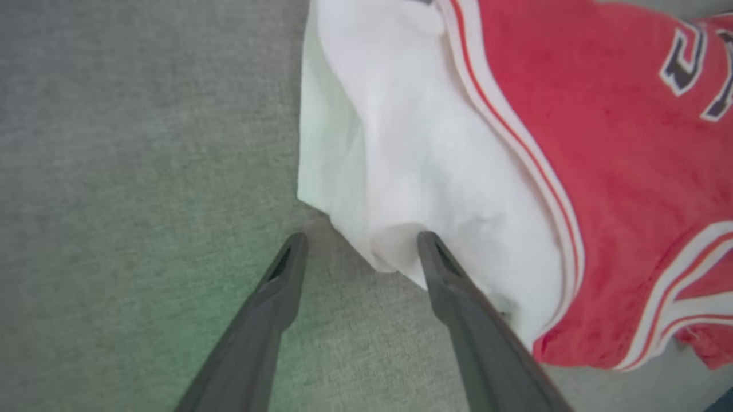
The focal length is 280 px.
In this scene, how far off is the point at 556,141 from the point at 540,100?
20 mm

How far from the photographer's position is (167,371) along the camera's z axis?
0.095m

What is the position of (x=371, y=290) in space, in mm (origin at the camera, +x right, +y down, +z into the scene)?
(3, 40, 121)

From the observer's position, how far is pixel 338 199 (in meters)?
0.102

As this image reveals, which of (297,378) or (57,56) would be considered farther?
(297,378)

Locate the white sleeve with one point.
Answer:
[400, 143]

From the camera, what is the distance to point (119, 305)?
9.0cm

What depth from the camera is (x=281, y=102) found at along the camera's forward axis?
3.97 inches

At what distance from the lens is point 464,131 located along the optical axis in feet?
0.377

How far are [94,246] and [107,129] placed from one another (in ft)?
0.125

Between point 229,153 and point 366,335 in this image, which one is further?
point 366,335

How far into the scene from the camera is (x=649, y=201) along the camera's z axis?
14.8 centimetres

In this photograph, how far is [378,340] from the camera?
12.4 cm

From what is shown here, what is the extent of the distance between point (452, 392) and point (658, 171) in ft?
0.540

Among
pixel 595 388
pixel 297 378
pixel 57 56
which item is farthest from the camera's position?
pixel 595 388

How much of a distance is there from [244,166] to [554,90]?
0.134 metres

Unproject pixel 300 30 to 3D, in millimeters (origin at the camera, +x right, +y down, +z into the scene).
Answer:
(-24, -62, 102)

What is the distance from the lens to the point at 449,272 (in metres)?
0.083
